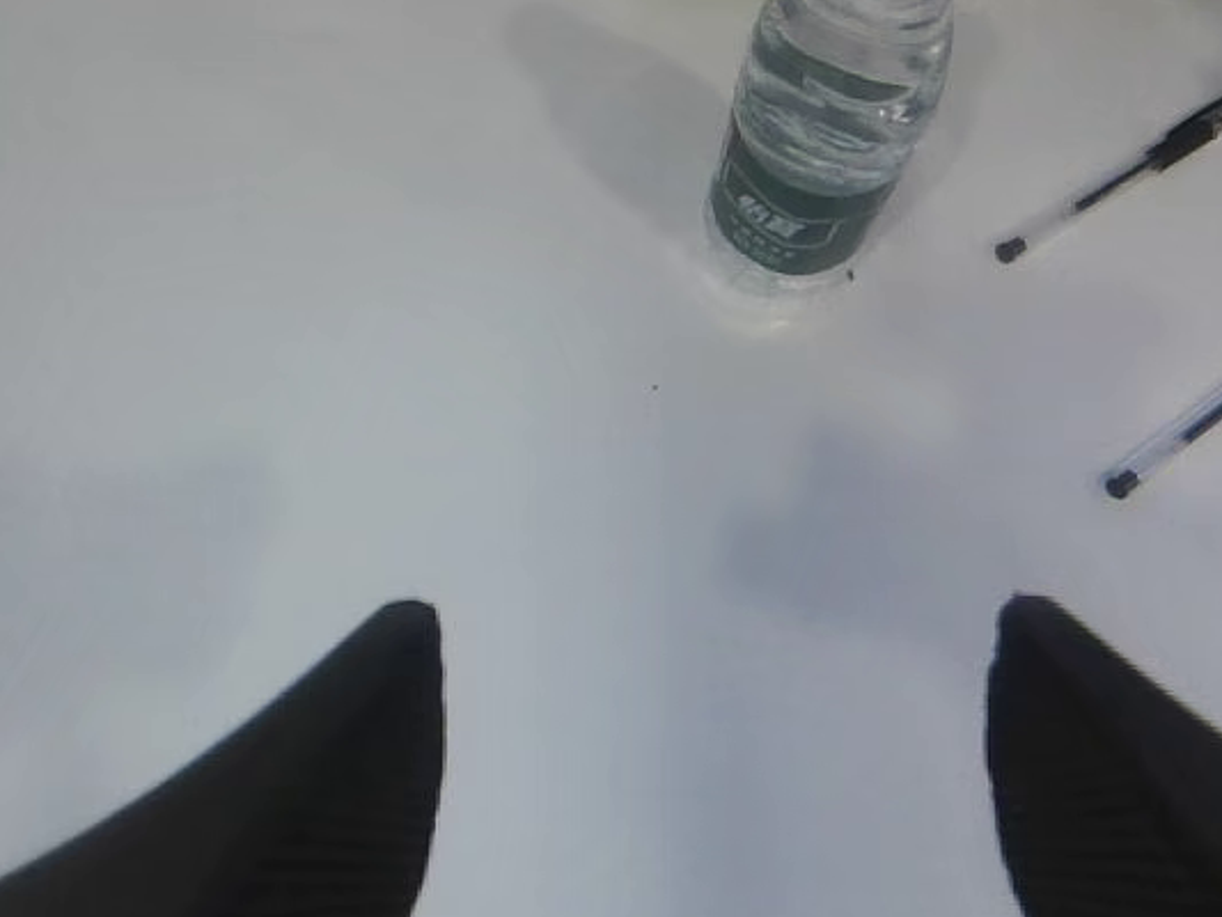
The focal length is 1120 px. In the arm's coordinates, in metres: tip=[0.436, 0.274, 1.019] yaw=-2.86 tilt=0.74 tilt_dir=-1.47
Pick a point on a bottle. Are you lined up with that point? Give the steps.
Bottle: at (842, 76)
Spot straight below the gripper: (575, 759)
Error right in the picture ≈ 0.057 m
Error up in the picture ≈ 0.173 m
Picture right, in the arm's axes = (cos(yaw), sin(yaw)) = (cos(-2.86), sin(-2.86)) = (-0.961, -0.278)
Picture up, in the arm's axes = (-sin(yaw), cos(yaw)) = (0.278, -0.961)
Move = error right × picture right + error up × picture up = 0.057 × (-0.961, -0.278) + 0.173 × (0.278, -0.961) = (-0.007, -0.182) m
Goal = tip + move = (0.436, 0.274) + (-0.007, -0.182) = (0.429, 0.092) m
Distance to move = √((-0.007)² + (-0.182)²) = 0.182 m
Lined up (within 0.02 m)? 0.182 ≥ 0.02, so no
